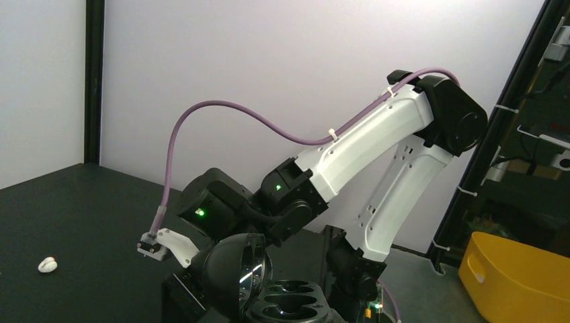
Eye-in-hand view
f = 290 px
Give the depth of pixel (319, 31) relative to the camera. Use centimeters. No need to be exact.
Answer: 66 cm
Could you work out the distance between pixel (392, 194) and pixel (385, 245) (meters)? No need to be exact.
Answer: 0.08 m
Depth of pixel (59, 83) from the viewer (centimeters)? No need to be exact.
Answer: 71 cm
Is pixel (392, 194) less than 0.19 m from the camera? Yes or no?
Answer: no
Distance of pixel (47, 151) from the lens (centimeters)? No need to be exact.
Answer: 73 cm
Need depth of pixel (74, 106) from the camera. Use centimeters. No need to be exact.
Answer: 77 cm
